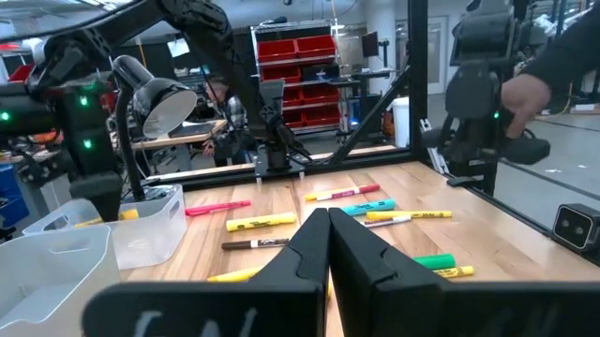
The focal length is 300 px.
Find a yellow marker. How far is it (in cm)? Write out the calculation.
Location: (269, 220)
Opposite edges: (226, 226), (296, 216)
Size in pixels = √((296 − 226)² + (226 − 216)²) = 71 px
Real size ≈ 12.2 cm
Depth = focal length × real size ÷ size in pixels = 300 × 12.2 ÷ 71 = 51.5 cm
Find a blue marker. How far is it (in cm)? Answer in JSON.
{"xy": [384, 205], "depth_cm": 53.6}
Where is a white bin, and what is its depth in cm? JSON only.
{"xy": [59, 263], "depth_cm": 42.0}
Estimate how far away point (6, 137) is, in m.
0.372
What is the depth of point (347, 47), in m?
4.259
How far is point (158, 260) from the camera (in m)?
0.456
